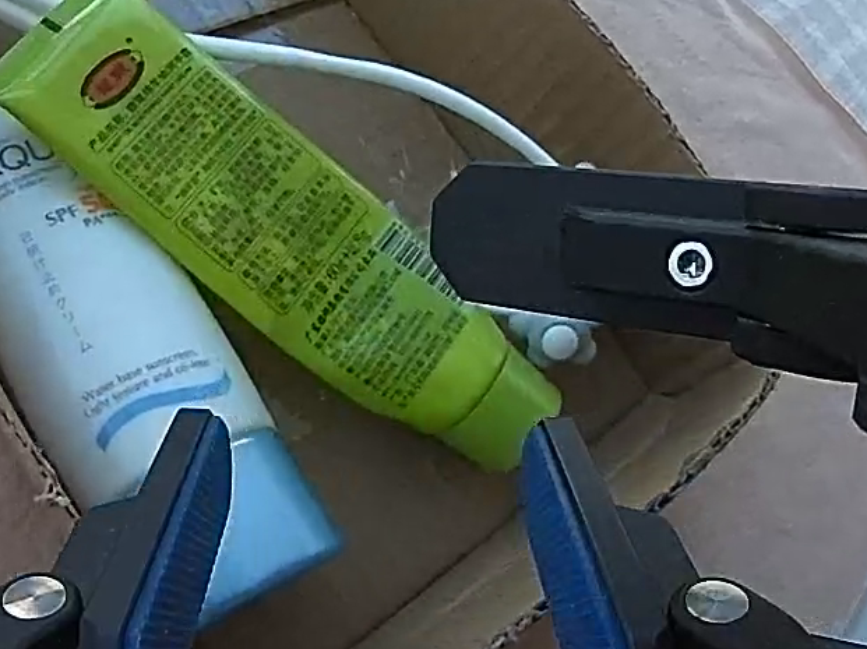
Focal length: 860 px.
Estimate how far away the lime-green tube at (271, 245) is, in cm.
20.0
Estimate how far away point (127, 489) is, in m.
0.153
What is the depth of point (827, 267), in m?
0.073
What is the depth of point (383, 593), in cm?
19.0
